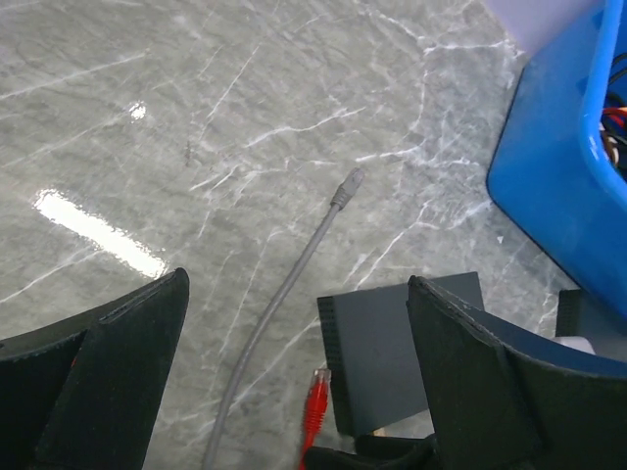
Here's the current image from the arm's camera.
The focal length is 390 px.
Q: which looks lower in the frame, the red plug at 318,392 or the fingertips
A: The red plug at 318,392 is lower in the frame.
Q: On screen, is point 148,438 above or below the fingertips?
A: In the picture, point 148,438 is below the fingertips.
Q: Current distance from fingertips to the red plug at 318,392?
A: Distance is 6 in.
